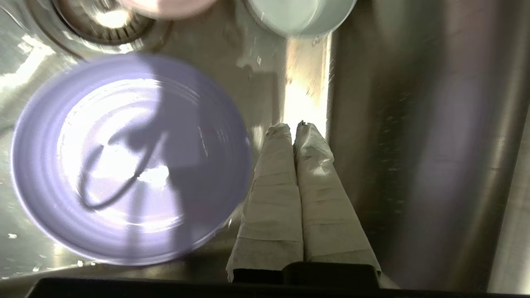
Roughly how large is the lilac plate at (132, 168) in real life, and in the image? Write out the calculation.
Real size: about 21.5 cm
Endpoints: (102, 58), (158, 262)
Size in the image = sqrt((158 - 102)^2 + (262 - 58)^2) = 212 px
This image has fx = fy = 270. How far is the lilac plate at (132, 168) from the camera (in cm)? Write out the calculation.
Distance = focal length * real size / size in the image = 270 * 21.5 / 212 = 27.4 cm
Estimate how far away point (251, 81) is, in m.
0.298
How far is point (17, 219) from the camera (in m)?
0.244
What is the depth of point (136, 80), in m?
0.263
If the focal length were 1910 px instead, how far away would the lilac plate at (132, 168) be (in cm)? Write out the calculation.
Distance = focal length * real size / size in the image = 1910 * 21.5 / 212 = 193.7 cm
